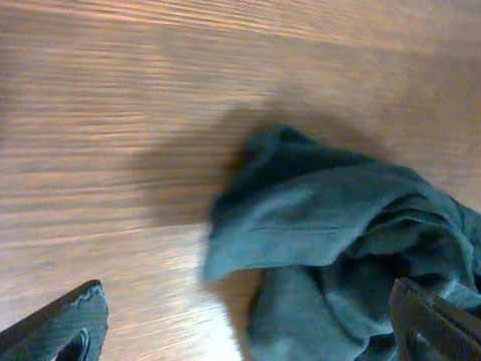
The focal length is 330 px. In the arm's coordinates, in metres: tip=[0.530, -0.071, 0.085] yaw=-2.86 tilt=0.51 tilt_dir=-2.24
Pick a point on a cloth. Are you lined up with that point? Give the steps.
Cloth: pixel (331, 217)
Where the gripper would land: (178, 215)
Offset right in the picture ≈ 0.066 m
Offset up in the picture ≈ 0.005 m
Picture right, in the arm's axes = (cos(yaw), sin(yaw)) = (cos(-2.86), sin(-2.86)) = (-0.961, -0.278)
Picture up, in the arm's axes = (-sin(yaw), cos(yaw)) = (0.278, -0.961)
Move = offset right * picture right + offset up * picture up = 0.066 * (-0.961, -0.278) + 0.005 * (0.278, -0.961) = (-0.062, -0.023) m
New position = tip + move = (0.530, -0.071) + (-0.062, -0.023) = (0.468, -0.094) m
Length of the move = sqrt((-0.062)^2 + (-0.023)^2) = 0.066 m
Lined up (within 0.02 m)? 0.066 >= 0.02, so no
